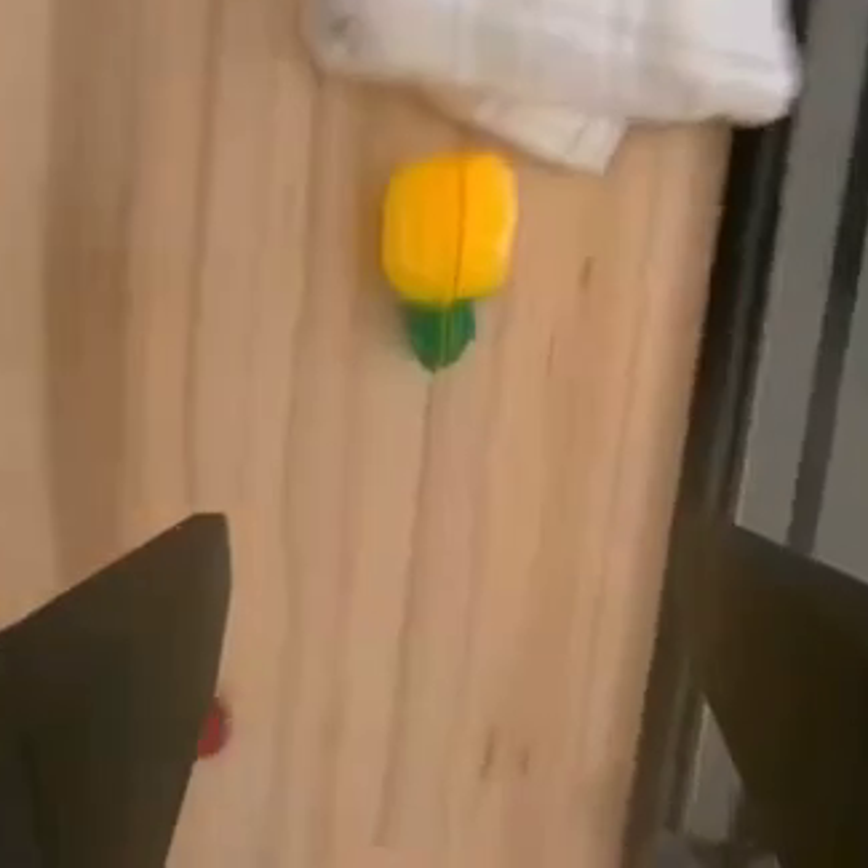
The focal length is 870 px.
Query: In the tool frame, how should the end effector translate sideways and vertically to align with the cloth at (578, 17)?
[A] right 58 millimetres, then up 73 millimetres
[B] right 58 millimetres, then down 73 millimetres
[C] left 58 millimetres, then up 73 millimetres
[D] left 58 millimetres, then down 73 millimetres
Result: A
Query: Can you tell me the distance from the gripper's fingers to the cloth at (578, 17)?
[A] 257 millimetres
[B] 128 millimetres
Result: A
